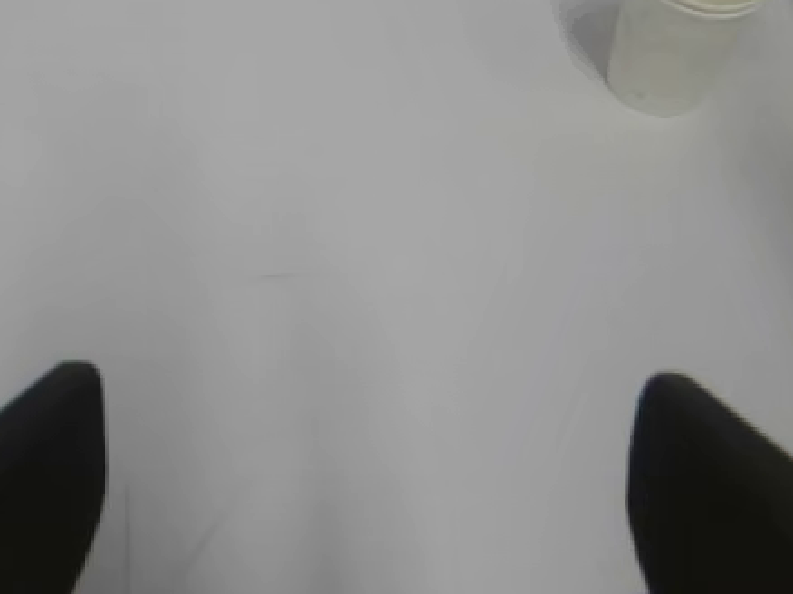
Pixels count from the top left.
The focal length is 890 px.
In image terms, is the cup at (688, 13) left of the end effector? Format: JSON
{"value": false}
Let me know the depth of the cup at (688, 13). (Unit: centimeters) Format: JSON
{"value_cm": 42.5}
